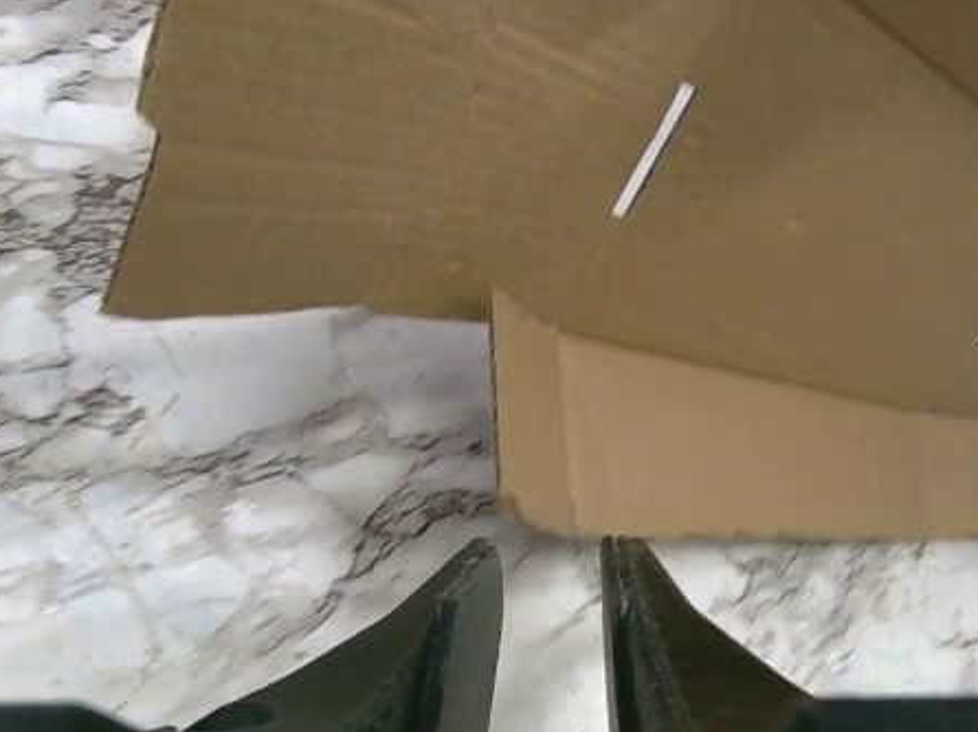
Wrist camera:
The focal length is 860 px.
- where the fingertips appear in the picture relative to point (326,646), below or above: above
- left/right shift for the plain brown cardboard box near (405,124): left 2.3 centimeters
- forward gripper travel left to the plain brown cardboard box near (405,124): 4.8 centimeters
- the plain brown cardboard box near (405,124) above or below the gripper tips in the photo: above
